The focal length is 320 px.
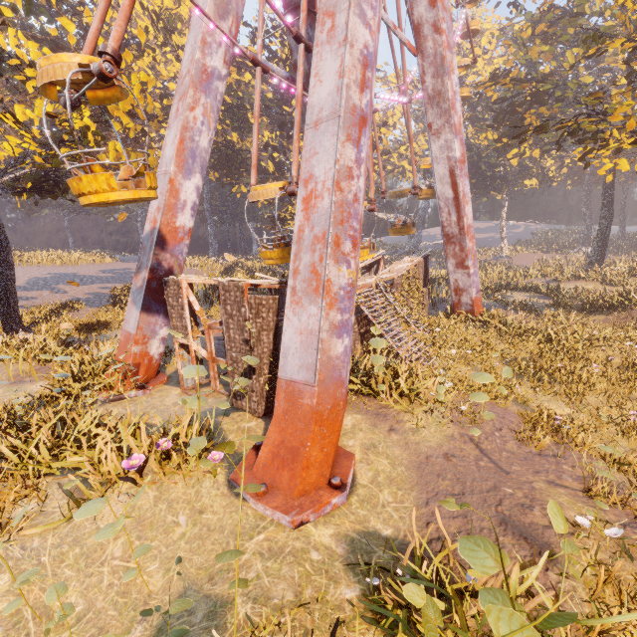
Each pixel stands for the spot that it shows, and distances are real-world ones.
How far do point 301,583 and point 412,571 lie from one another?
5.55 ft

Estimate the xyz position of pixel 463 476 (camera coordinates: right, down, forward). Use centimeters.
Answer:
(310, 337, 681)

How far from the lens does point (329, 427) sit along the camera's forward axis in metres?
6.64

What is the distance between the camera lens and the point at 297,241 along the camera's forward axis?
24.1 feet

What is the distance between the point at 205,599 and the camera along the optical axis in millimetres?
4676

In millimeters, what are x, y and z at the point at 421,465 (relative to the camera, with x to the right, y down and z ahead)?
(2347, 3345, 7258)

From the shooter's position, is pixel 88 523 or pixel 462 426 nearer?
pixel 88 523

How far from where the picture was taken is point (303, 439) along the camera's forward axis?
6488 mm

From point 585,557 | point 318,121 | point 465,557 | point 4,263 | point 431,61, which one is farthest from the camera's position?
point 4,263

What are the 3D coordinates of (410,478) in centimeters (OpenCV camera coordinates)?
(201, 349, 695)

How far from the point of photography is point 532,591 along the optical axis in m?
4.17

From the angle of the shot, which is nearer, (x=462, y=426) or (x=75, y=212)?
(x=462, y=426)

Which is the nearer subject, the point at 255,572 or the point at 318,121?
the point at 255,572

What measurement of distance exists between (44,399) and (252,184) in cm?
1025

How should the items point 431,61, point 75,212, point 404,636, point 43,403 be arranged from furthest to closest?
1. point 75,212
2. point 431,61
3. point 43,403
4. point 404,636

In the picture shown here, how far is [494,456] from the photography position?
738 centimetres

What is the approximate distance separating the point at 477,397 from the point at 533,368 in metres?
6.51

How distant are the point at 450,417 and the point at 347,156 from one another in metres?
6.93

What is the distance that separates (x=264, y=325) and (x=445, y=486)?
5.63 metres

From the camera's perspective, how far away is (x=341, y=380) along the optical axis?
22.4ft

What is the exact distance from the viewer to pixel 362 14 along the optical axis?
7.40m

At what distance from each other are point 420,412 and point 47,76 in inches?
437

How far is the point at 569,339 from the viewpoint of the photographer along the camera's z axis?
13.7 meters
